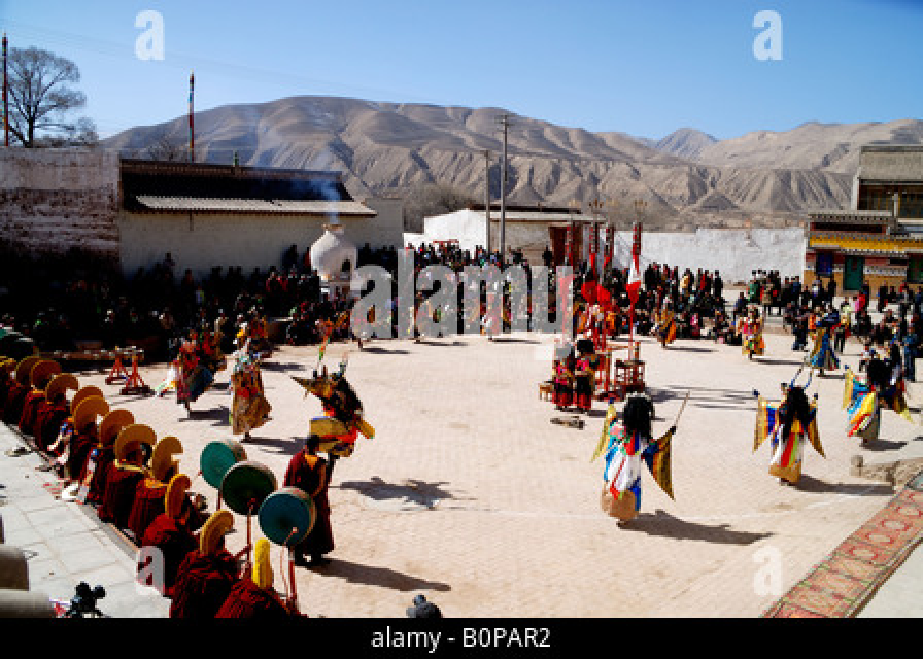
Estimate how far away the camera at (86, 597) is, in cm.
497.7
